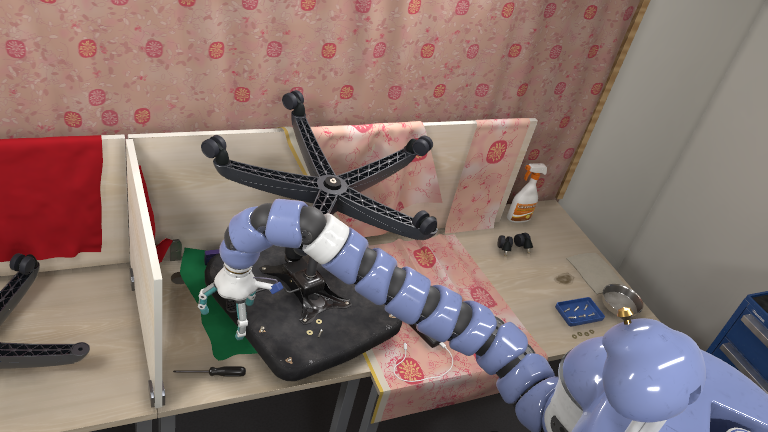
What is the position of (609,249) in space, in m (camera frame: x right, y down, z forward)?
(1.109, 0.165, 3.444)

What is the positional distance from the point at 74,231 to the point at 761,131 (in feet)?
8.35

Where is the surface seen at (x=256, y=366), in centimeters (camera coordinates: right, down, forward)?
(-36.7, 43.4, 201.8)

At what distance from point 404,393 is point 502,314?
497 mm

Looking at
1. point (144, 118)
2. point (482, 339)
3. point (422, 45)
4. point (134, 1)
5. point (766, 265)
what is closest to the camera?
point (482, 339)

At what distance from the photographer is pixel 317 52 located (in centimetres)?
212.7

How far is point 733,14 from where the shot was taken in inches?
106.29

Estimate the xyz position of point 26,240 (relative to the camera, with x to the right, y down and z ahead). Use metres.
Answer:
(-1.035, 0.071, 2.026)

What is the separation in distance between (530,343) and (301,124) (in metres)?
1.03

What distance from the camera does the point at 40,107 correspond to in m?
1.91

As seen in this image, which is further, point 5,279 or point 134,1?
point 5,279

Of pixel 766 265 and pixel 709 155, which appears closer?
pixel 766 265

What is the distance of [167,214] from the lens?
216.1 cm

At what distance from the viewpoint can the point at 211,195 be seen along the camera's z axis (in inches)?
85.68

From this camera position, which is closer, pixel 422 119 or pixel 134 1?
pixel 134 1

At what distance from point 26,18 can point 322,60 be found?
2.657ft

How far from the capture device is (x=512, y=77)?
2.48 m

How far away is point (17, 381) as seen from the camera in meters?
1.83

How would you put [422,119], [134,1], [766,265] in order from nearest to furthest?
[134,1]
[422,119]
[766,265]

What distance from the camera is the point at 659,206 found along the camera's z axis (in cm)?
330.1

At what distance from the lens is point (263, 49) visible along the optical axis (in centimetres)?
205.2

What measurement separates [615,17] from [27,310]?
2.13 metres

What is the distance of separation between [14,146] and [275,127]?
753mm
